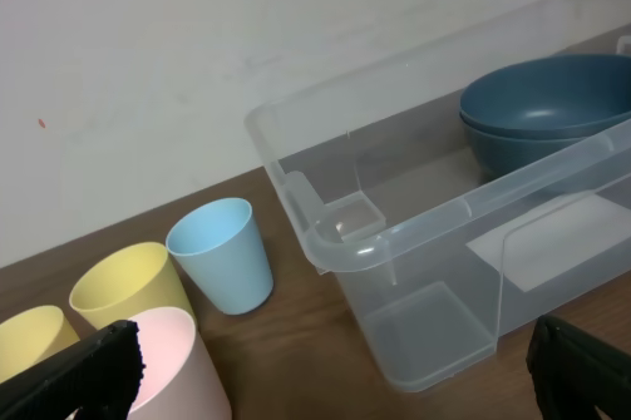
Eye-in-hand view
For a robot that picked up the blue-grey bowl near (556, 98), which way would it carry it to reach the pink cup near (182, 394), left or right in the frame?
Left

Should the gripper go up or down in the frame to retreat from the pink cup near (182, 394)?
Up

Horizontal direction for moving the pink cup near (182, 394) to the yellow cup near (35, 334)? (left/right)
Left

